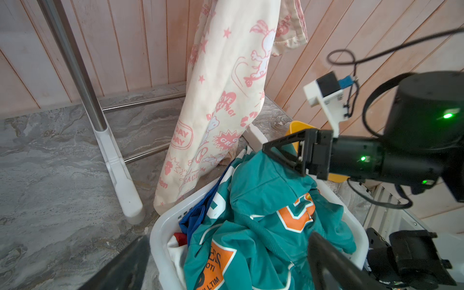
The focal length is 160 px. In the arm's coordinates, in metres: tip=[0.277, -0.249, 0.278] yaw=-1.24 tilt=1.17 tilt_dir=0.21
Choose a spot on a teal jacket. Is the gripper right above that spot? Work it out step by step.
Teal jacket: at (268, 208)
Where the gripper would land: (197, 267)
Offset right in the image ≈ 0.084 m
Offset up in the image ≈ 0.060 m
Image right, in the arm's axes = (cos(yaw), sin(yaw)) = (cos(-1.24), sin(-1.24)) = (0.325, -0.946)
Image up, in the arm's axes = (-sin(yaw), cos(yaw)) = (0.946, 0.325)
Move = offset right · image right + offset up · image up = 0.084 · (0.325, -0.946) + 0.060 · (0.946, 0.325) = (0.084, -0.060) m
Target = tip + move = (0.277, -0.249) + (0.084, -0.060) = (0.361, -0.309) m
Length of the move = √(0.084² + (-0.060)²) = 0.103 m
Lined up (within 0.02 m)? 0.103 ≥ 0.02, so no
